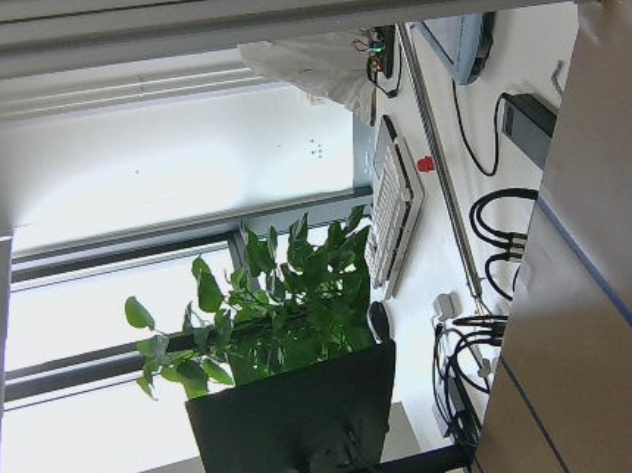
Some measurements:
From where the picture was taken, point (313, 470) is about 1195 millimetres away.
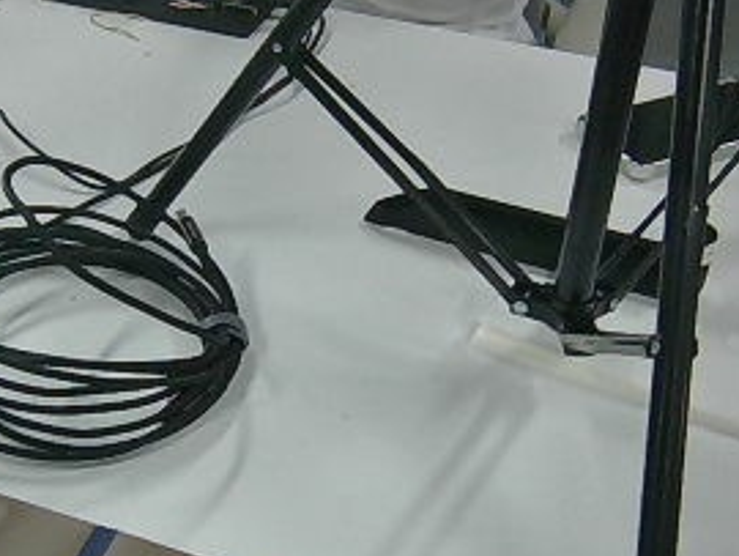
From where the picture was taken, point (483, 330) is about 776 millimetres away.
